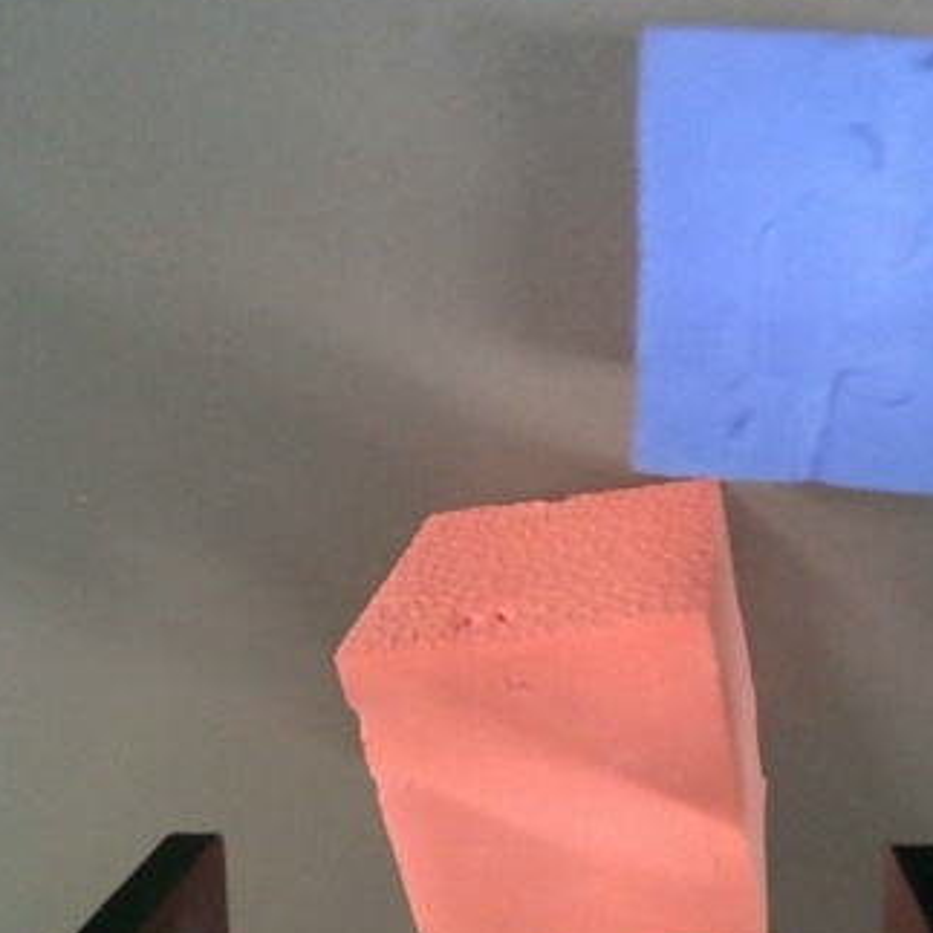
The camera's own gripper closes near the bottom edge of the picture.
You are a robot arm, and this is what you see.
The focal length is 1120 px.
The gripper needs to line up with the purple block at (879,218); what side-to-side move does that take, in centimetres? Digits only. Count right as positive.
4.3
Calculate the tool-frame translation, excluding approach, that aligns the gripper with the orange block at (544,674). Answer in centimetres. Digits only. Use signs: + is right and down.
-0.2, -3.2
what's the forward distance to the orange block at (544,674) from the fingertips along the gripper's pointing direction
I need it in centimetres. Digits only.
0.9
